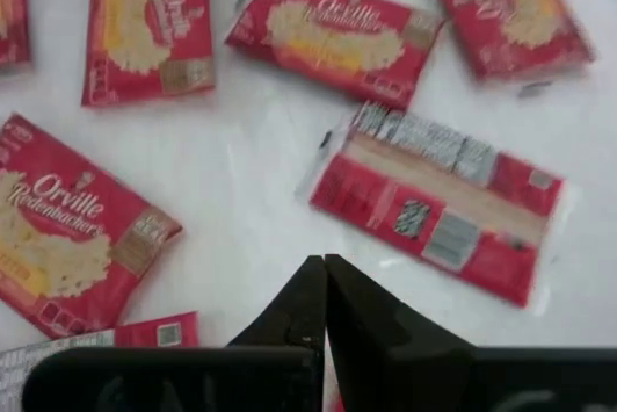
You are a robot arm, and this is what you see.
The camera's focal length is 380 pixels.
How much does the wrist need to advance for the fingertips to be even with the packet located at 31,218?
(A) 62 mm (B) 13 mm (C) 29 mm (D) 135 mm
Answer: D
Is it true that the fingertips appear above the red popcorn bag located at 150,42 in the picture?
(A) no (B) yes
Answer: A
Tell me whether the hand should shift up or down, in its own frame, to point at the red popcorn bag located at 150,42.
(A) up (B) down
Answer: A
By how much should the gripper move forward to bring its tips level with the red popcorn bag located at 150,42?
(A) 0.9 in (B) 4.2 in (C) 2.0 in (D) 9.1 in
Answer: D
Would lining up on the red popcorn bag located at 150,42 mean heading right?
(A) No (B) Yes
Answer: A
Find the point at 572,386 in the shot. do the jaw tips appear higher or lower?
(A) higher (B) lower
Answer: A
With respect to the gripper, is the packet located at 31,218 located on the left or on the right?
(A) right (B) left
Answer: B
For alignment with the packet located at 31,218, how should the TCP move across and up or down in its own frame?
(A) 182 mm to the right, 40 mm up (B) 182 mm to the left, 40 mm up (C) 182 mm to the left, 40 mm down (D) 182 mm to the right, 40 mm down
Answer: C
